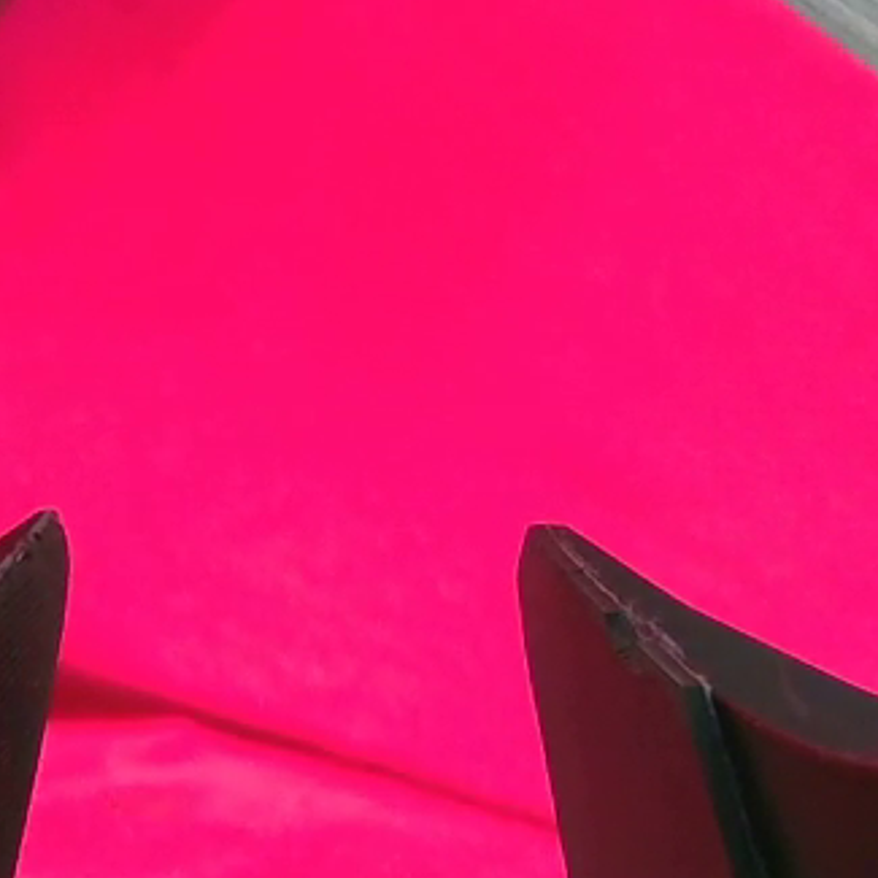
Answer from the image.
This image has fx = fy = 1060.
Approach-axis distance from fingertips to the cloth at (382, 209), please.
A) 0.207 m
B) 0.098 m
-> B
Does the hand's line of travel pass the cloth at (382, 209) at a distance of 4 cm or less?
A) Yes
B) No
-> A
